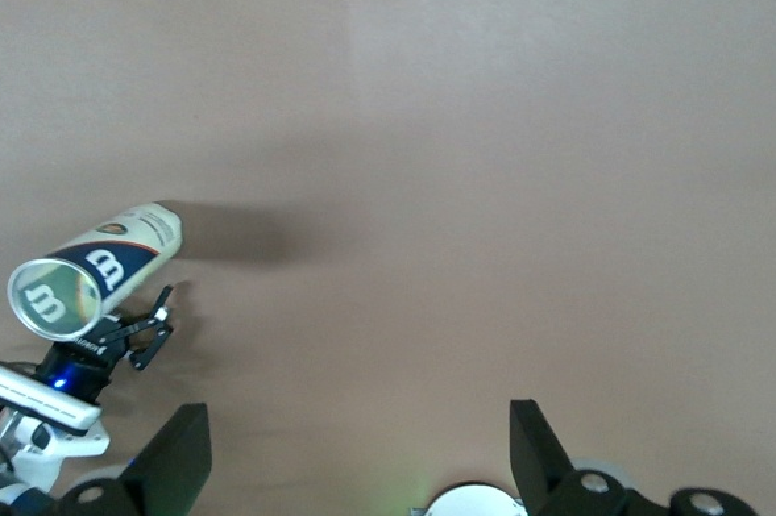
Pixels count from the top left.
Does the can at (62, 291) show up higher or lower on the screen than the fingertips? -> higher
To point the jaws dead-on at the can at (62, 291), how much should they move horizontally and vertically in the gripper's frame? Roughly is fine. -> left: 0.30 meters, then down: 0.04 meters
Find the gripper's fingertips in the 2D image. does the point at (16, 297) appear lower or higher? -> higher
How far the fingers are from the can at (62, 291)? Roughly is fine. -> roughly 0.43 meters
